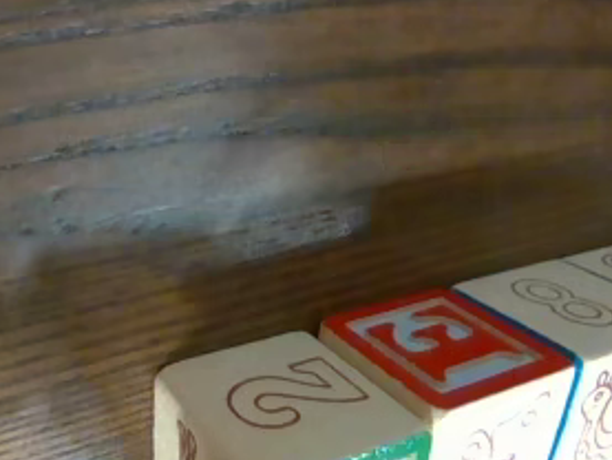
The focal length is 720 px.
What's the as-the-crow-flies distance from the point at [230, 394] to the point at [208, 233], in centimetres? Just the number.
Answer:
2.4
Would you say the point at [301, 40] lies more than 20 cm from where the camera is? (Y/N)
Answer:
N
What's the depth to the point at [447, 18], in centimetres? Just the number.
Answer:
11.7
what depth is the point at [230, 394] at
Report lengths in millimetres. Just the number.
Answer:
103
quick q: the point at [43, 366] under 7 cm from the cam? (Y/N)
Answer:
N
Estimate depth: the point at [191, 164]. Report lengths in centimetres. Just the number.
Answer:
9.9
